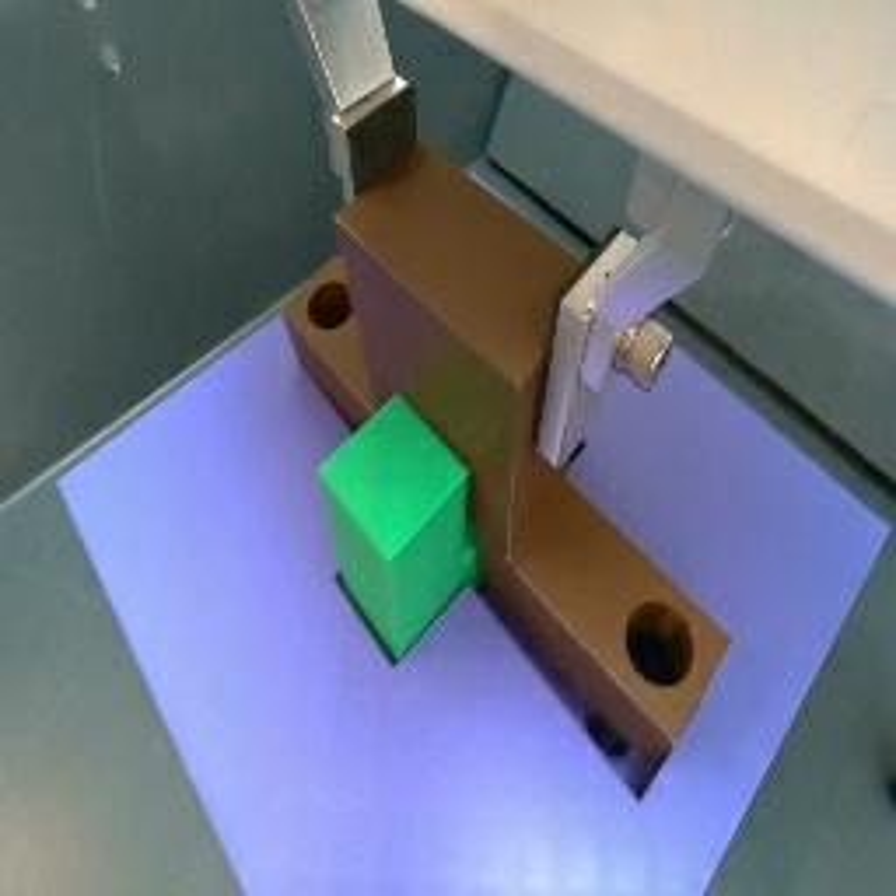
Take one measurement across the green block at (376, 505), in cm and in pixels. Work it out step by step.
Real span ≈ 5.9 cm
Endpoints: (330, 456), (454, 589)
Span in the image = √((454 − 330)² + (589 − 456)²) = 182 px
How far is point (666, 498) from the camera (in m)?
0.213
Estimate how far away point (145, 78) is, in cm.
25.0
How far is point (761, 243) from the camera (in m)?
0.301
